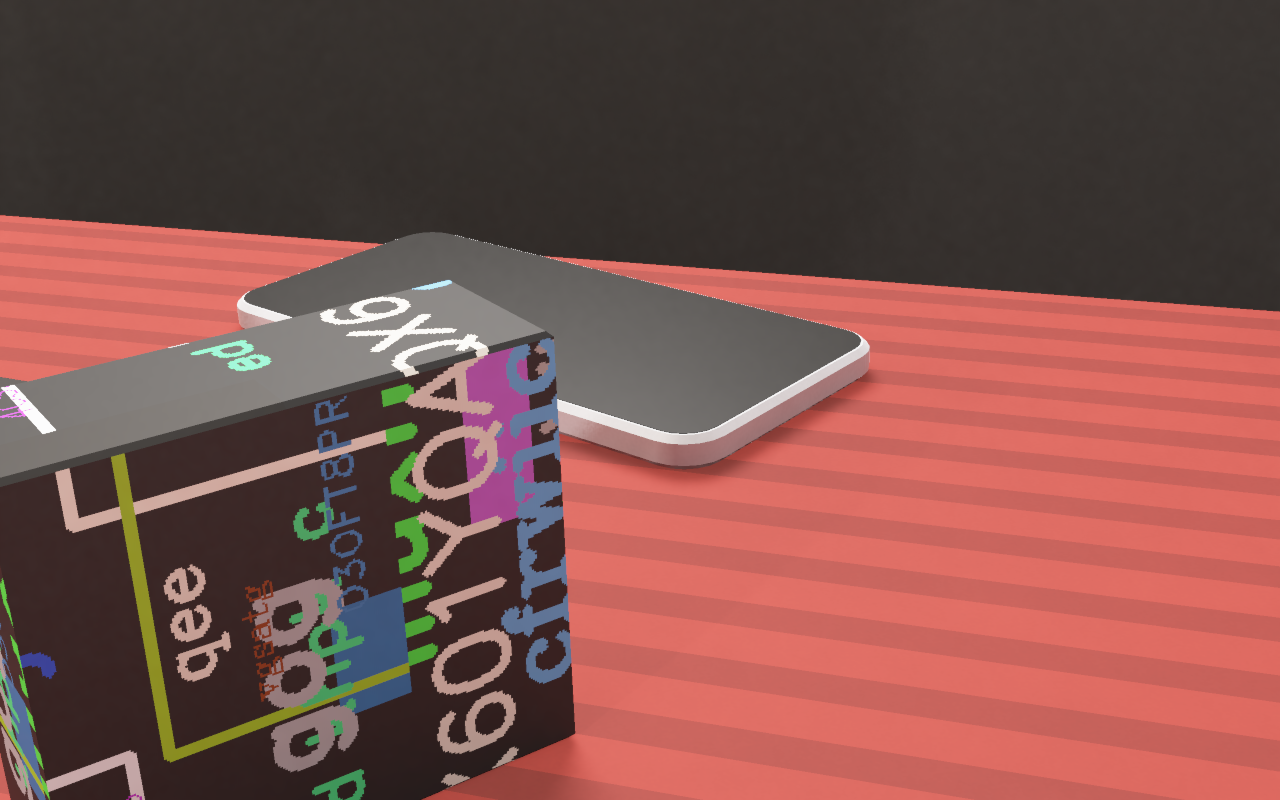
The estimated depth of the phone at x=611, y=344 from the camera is 39 cm.
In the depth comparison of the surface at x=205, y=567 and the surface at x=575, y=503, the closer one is the surface at x=205, y=567.
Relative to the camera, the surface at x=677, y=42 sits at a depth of 79 cm.
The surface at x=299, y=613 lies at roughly 22 cm from the camera.
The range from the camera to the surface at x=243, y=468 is 21 cm.
